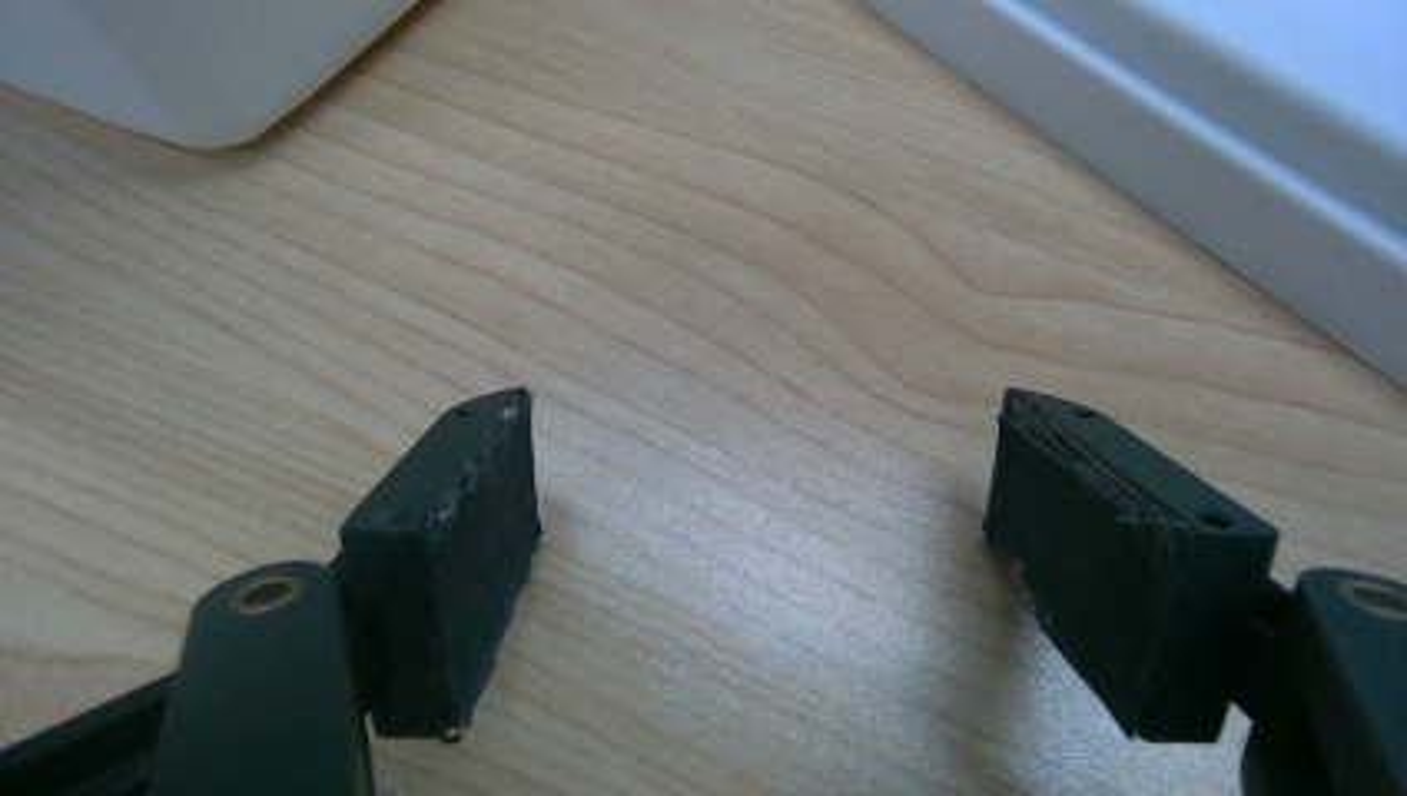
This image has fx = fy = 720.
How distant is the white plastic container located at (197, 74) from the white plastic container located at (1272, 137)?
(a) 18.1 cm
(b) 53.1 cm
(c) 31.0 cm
(a)

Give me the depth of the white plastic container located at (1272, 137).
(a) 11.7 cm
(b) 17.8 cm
(a)

